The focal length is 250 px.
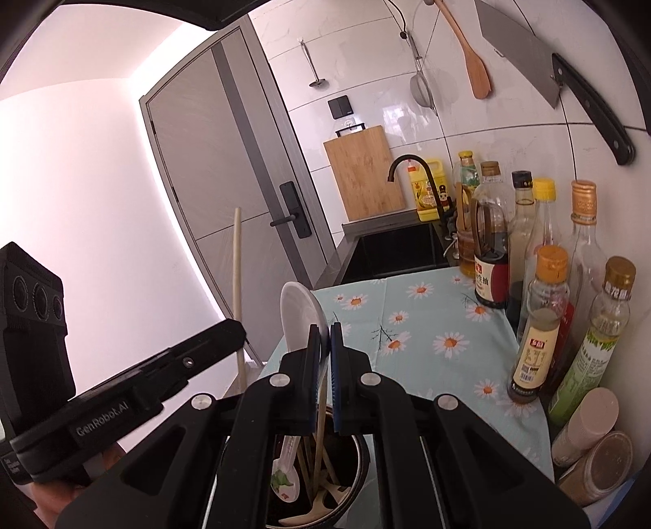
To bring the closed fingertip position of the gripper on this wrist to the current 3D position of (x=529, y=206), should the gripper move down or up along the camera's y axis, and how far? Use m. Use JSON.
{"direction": "up", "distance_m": 0.123}

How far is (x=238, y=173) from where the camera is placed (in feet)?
3.75

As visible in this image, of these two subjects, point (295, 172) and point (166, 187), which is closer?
point (295, 172)

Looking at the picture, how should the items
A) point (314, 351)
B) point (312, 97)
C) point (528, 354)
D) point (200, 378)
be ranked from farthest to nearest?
point (200, 378)
point (312, 97)
point (528, 354)
point (314, 351)

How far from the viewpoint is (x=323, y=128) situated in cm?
92.2

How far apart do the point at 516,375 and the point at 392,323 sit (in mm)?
273

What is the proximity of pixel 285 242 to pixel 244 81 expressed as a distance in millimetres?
858

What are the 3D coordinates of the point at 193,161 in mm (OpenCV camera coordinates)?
(-721, -609, 1167)

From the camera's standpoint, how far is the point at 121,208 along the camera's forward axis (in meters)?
1.04

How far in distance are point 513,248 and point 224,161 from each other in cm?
126.3

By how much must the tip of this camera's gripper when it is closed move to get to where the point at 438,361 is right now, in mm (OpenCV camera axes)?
(177, 103, 209)

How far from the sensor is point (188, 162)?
117.8cm

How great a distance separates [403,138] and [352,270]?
0.58 metres

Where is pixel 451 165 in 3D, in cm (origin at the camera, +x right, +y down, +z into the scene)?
(52.3, -42.6, 85.0)

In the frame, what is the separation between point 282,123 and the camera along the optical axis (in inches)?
37.89

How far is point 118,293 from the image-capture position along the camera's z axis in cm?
100.0

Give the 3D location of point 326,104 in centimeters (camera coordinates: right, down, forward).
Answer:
(1.5, -68.4, 86.7)

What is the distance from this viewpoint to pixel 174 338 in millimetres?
1287

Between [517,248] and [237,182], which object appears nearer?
[517,248]

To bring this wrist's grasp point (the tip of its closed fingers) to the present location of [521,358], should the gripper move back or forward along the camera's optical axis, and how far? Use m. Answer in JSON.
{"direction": "forward", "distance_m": 0.071}

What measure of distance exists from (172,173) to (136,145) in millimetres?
358

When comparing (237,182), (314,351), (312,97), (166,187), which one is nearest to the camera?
(314,351)

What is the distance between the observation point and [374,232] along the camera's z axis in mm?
991

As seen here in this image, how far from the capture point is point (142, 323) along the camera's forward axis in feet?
3.64

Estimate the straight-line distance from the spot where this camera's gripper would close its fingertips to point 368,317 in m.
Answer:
0.39

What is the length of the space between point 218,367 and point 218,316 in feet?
1.20

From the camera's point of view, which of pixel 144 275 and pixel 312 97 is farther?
pixel 144 275
